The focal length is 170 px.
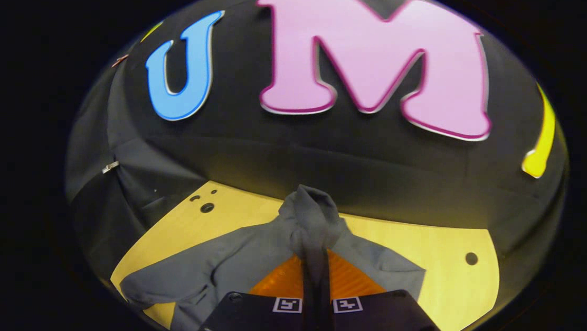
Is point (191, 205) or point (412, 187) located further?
point (191, 205)

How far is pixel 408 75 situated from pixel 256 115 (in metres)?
0.251

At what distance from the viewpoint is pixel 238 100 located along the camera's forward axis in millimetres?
276

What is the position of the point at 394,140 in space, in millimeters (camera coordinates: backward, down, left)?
(-227, -47, -154)

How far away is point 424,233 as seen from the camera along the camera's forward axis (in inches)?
12.91

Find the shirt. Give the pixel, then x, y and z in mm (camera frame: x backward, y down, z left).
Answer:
(221,265), at (-304, 254, 177)

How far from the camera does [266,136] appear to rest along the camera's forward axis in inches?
12.50

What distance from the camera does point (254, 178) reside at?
462mm

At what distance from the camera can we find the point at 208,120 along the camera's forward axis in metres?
0.337

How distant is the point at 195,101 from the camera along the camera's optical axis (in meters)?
0.301

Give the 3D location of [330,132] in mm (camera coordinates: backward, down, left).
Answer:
(-262, -60, -59)

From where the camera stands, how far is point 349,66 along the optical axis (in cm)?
17.7

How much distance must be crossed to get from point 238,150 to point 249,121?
0.107 m

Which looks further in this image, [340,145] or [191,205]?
[191,205]

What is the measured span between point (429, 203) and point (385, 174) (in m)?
0.163

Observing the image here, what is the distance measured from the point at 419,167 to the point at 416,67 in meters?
0.194

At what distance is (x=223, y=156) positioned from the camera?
1.388 ft

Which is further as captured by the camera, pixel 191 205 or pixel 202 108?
pixel 191 205
